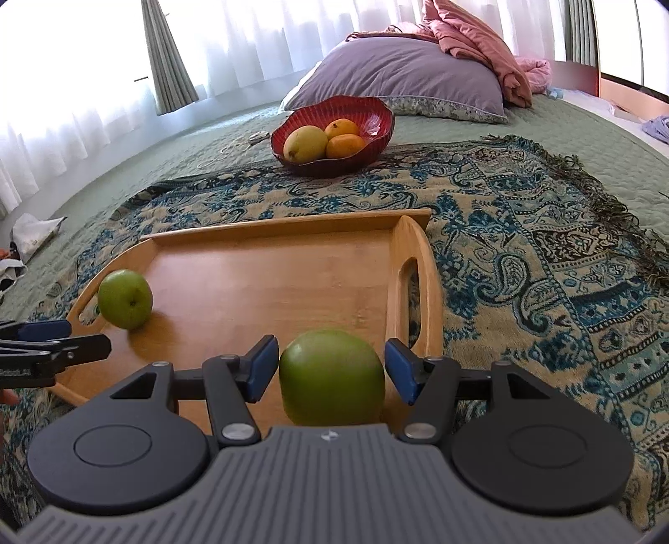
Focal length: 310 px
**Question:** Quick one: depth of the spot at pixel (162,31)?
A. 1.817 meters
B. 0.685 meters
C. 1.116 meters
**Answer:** C. 1.116 meters

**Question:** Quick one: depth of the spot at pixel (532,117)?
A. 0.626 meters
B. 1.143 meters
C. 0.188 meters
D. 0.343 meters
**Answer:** A. 0.626 meters

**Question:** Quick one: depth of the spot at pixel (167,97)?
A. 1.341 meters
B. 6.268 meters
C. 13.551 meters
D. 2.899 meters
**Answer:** A. 1.341 meters

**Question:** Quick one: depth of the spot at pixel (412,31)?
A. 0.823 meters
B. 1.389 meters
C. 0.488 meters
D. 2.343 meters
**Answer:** A. 0.823 meters

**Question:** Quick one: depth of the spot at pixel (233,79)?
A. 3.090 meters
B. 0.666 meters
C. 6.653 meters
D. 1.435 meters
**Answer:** D. 1.435 meters

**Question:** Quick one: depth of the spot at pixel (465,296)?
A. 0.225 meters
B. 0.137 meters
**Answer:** A. 0.225 meters

